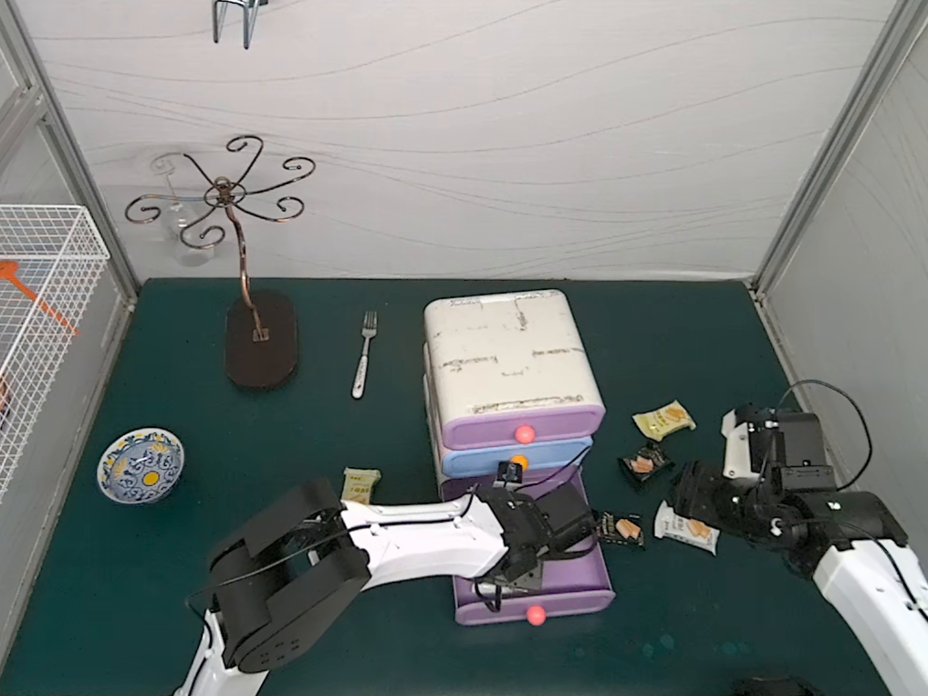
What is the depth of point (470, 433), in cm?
80.1
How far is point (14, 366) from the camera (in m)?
0.631
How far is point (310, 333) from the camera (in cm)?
115.5
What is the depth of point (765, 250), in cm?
122.9
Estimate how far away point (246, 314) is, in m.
1.078
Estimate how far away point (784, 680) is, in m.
0.685
